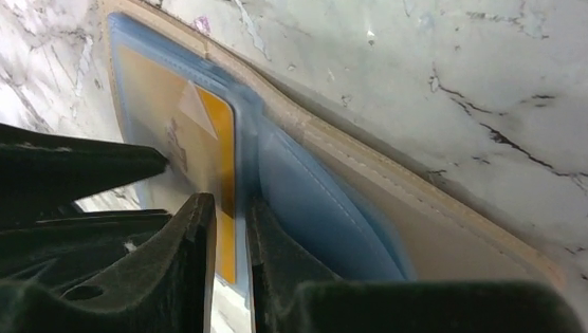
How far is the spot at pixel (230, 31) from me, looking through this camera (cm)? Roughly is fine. 12
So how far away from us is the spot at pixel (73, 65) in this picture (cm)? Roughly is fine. 22
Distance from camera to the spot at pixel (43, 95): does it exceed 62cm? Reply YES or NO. NO
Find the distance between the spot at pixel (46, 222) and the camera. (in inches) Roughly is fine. 5
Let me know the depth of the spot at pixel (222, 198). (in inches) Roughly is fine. 6
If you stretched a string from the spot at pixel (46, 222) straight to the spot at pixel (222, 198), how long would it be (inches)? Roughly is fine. 2
